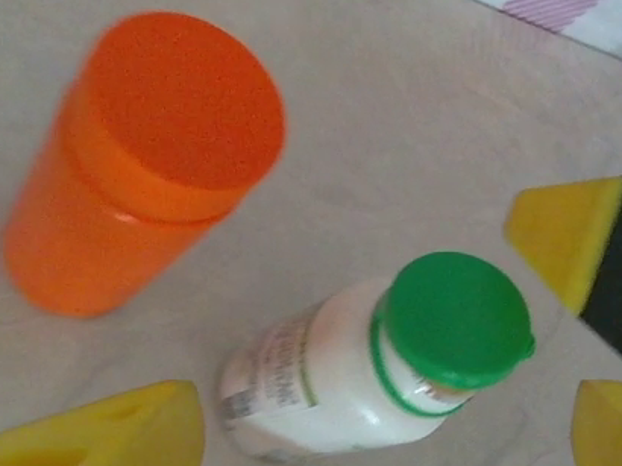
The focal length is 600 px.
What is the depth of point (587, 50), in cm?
58.5
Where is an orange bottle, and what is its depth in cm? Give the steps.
Position in the image: (167, 131)
Opposite edges: (63, 102), (202, 234)
Apparent span = √((202 - 63)² + (234 - 102)²) = 192 px
Physical span ≈ 4.5 cm
Distance = focal length × physical span / apparent span = 600 × 4.5 / 192 = 14.1 cm
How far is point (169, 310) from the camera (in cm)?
22.8
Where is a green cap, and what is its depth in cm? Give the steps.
Position in the image: (457, 314)
Opposite edges: (408, 266), (508, 374)
Apparent span = √((508 - 408)² + (374 - 266)²) = 147 px
Physical span ≈ 3.9 cm
Distance = focal length × physical span / apparent span = 600 × 3.9 / 147 = 15.9 cm
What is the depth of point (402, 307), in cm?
15.7
